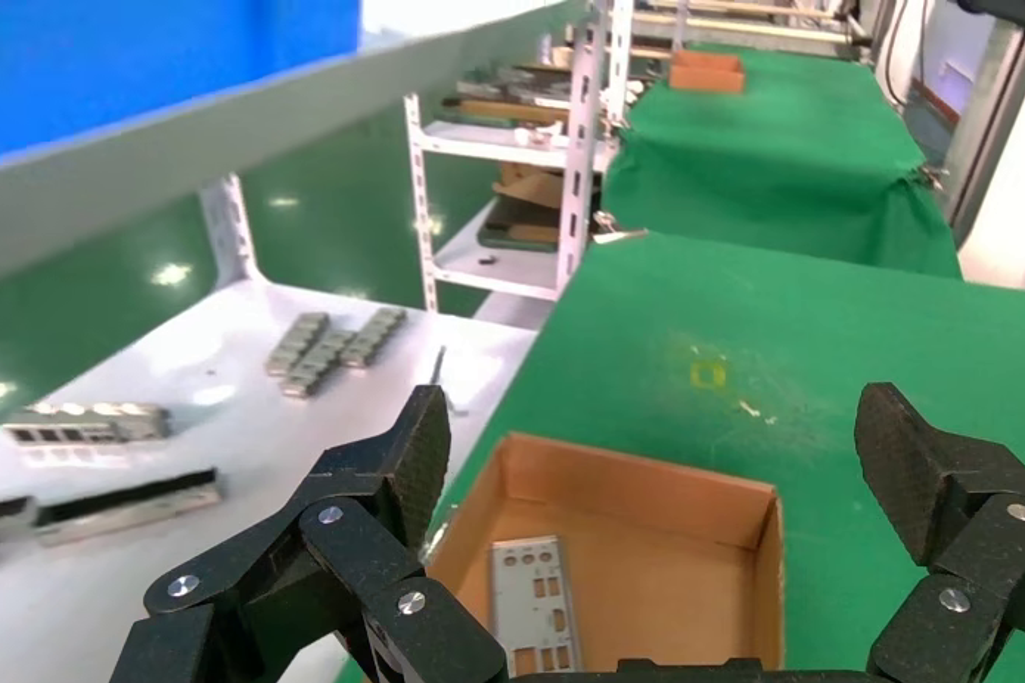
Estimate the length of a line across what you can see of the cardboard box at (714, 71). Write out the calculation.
Real size ≈ 17.4 cm
Opposite edges: (672, 69), (744, 74)
Apparent size = √((744 − 672)² + (74 − 69)²) = 72 px
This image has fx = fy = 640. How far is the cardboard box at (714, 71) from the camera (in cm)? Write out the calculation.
Depth = focal length × real size ÷ apparent size = 640 × 17.4 ÷ 72 = 154.7 cm
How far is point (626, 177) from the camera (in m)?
1.281
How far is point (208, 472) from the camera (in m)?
0.557
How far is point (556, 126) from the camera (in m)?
1.514
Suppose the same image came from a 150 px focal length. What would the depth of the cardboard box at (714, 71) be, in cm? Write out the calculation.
Depth = focal length × real size ÷ apparent size = 150 × 17.4 ÷ 72 = 36.2 cm
